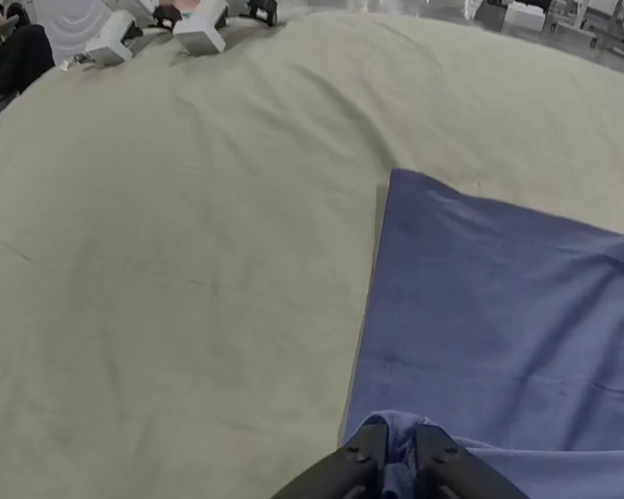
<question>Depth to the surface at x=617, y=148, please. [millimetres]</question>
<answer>357 millimetres</answer>
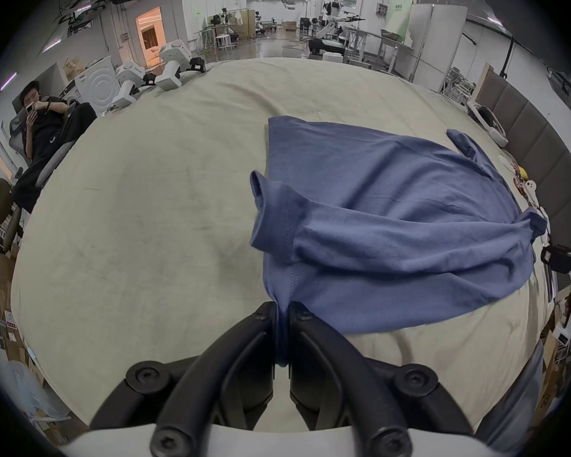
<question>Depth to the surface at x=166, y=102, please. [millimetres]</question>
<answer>349 millimetres</answer>
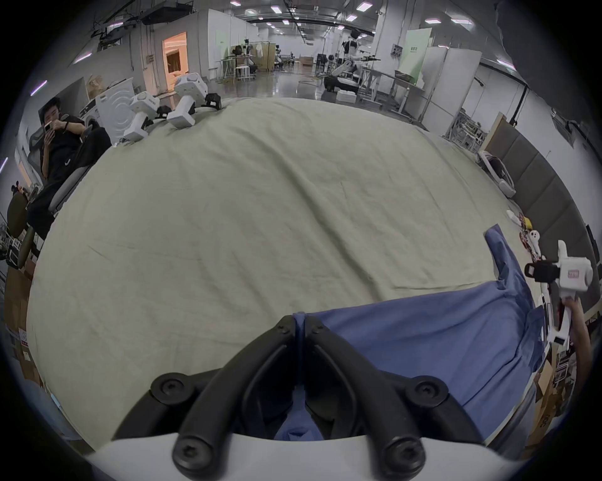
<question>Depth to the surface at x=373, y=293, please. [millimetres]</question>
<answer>179 millimetres</answer>
